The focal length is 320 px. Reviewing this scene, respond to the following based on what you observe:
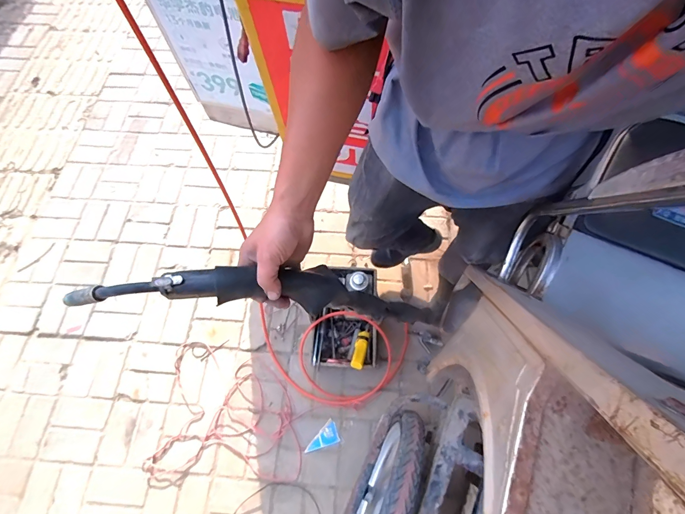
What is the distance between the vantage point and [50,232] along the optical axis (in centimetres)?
130.8

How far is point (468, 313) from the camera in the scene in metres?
0.804

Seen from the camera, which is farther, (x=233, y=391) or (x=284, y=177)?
(x=233, y=391)

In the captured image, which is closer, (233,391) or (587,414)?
(587,414)

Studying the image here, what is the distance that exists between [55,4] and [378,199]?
2292 millimetres

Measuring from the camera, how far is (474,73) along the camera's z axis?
25.7 cm

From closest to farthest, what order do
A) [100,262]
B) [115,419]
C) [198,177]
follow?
[115,419] < [100,262] < [198,177]

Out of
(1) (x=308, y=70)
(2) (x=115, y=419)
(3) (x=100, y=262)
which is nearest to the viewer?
(1) (x=308, y=70)

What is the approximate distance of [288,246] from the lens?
373 mm

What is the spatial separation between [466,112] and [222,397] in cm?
114.3

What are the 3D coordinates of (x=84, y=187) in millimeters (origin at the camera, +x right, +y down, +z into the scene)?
(-1114, -301, 1396)

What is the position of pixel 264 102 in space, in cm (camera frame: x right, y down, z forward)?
(-25.2, -49.8, 104.7)

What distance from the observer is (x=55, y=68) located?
1.576 m

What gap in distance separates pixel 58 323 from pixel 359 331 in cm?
110.4

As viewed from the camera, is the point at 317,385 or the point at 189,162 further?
the point at 189,162

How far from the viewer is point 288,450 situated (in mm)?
1041

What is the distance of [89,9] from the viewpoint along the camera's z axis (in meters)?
1.720

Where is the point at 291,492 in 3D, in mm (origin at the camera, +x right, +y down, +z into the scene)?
(-159, 731, 1009)

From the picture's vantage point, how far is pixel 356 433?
1082 mm

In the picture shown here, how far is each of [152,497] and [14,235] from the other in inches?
45.29

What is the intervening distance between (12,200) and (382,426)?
1719mm

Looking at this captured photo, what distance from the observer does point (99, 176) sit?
1.423 m

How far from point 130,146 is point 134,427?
3.894ft
